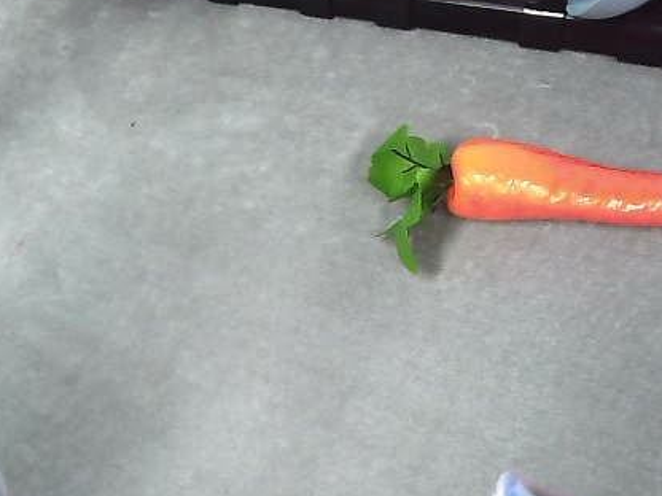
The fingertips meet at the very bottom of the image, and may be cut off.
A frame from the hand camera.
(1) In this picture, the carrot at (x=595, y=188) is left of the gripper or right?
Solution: right
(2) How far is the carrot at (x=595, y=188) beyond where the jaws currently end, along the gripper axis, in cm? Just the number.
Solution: 23.9
